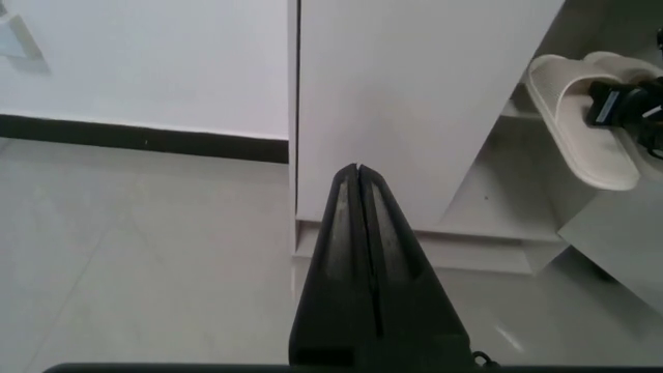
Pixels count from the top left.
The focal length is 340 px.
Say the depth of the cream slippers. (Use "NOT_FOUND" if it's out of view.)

340 millimeters

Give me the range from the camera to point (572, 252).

651 millimeters

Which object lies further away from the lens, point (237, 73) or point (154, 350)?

point (237, 73)

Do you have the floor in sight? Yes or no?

yes

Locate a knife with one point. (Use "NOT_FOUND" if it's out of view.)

NOT_FOUND

